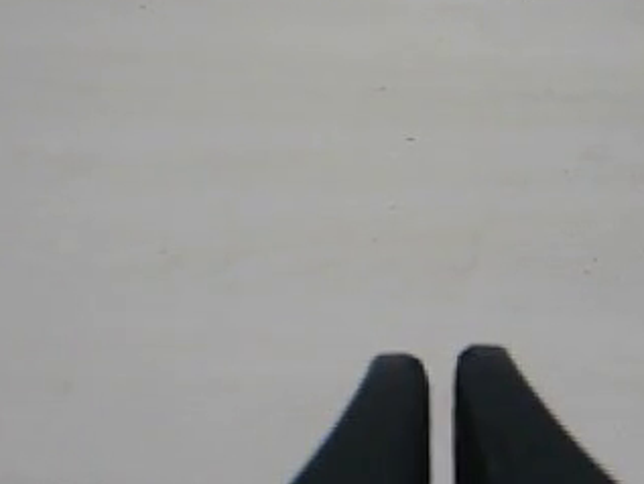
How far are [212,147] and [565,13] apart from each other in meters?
0.271

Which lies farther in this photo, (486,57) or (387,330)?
(486,57)

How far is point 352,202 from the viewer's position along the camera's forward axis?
47.0 cm

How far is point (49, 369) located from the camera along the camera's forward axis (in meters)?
0.386

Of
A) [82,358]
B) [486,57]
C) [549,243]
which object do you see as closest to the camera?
[82,358]

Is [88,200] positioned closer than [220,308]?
No

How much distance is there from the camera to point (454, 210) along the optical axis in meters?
0.463

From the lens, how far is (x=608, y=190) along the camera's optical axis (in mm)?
477

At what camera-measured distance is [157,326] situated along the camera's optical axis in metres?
0.403

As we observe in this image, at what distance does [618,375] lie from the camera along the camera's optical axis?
0.378 meters

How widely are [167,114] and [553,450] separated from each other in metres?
0.462

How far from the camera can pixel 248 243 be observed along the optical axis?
44.5 cm

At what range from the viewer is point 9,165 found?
1.630ft

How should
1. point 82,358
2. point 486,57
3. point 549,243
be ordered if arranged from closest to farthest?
point 82,358 < point 549,243 < point 486,57

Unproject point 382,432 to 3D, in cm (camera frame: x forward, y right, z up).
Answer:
(10.1, 0.6, -1.9)

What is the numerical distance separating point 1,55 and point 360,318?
0.995 feet

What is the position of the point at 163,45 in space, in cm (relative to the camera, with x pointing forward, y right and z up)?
(60.1, -9.4, 11.7)

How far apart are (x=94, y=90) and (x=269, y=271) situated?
0.188 m

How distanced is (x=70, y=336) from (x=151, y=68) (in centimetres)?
22.4

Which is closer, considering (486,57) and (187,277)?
(187,277)

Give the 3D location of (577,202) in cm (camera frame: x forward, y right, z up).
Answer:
(46.9, 12.2, 1.9)

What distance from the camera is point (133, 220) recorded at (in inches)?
18.09

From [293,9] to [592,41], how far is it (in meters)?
0.191
